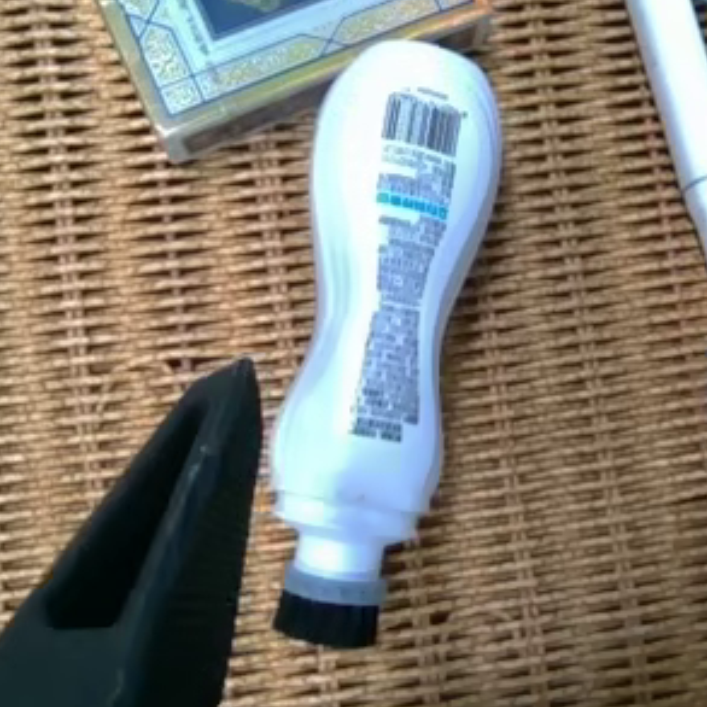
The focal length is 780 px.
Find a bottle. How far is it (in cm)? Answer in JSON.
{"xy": [380, 310], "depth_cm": 18.9}
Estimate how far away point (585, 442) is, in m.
0.228
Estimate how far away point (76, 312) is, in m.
0.216
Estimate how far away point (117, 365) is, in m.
0.217
